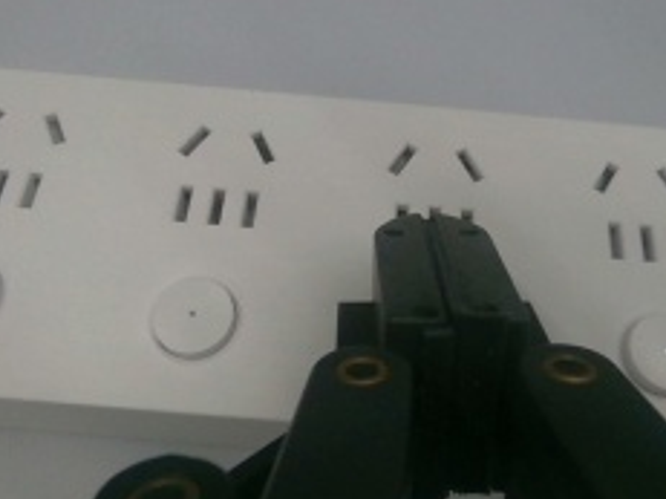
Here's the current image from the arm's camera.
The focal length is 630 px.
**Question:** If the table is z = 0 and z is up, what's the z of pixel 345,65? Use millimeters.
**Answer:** 0 mm.

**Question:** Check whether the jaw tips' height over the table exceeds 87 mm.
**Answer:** No.

